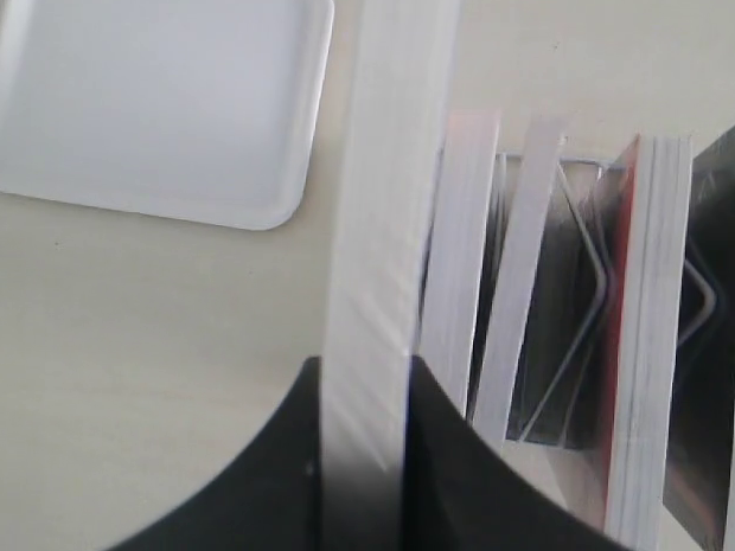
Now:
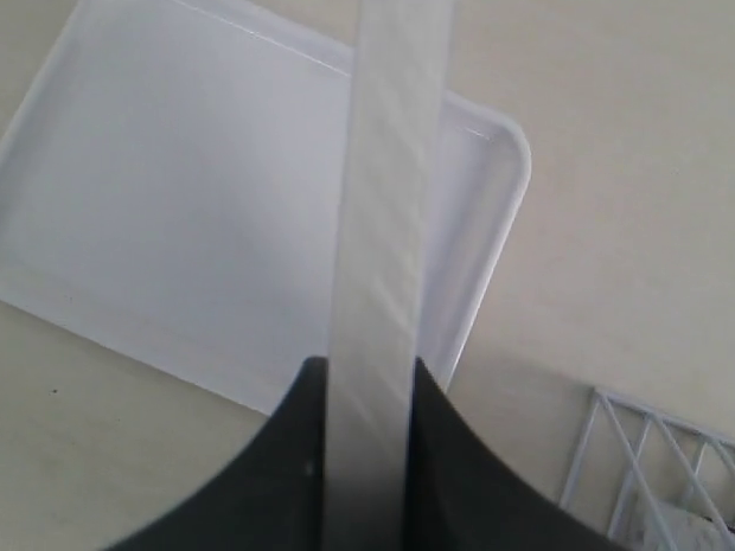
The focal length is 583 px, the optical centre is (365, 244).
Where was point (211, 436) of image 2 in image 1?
[163, 246]
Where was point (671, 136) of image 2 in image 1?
out of view
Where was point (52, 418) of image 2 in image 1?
[62, 258]
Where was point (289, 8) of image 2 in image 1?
out of view
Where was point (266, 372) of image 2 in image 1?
[188, 196]
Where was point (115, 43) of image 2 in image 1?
[43, 9]
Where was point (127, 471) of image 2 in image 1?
[115, 279]
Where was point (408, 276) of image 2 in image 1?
moved
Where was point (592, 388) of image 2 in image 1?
hidden
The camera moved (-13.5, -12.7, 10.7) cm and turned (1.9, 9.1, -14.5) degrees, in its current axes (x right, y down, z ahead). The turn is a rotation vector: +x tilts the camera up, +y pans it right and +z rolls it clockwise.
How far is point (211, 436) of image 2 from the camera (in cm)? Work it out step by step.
Same point in image 1: (163, 246)
Lens distortion: small
With the camera's turn undone = (163, 246) rotated by (-1.9, -9.1, 14.5) degrees = (58, 200)
Disparity in y = 200 - 436 = -236 px
Pixels from centre = 200 - 244 = -44 px
Depth = (focal length * move down - pixels from centre * move ahead) / disparity = (583 * (-12.7) - (-44) * 10.7) / (-236) = (-7404.1 - (-470.8)) / (-236) = -6933.3 / (-236) = 29.4 cm
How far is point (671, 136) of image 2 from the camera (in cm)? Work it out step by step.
Same point in image 1: out of view, so can't triangulate
Depth by eye ~ 33.9 cm
